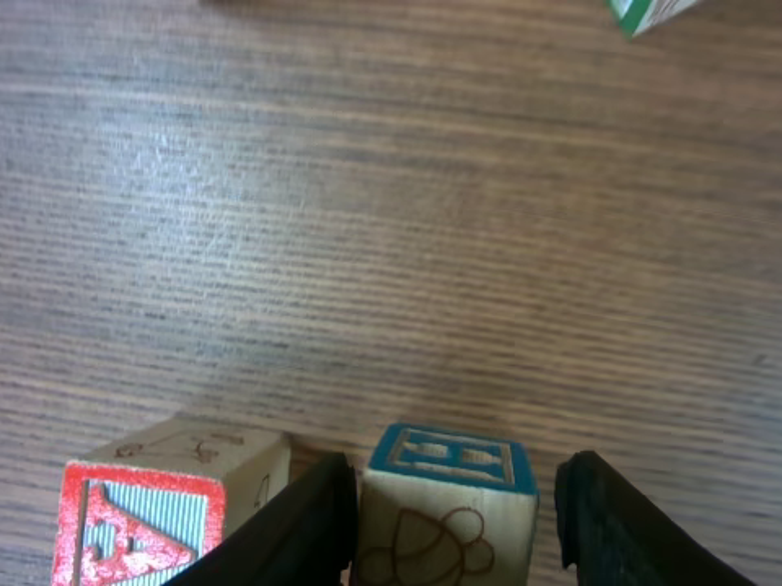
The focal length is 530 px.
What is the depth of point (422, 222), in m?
0.118
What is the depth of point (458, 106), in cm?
11.8
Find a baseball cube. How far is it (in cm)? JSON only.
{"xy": [450, 494], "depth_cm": 8.0}
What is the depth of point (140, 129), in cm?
12.2
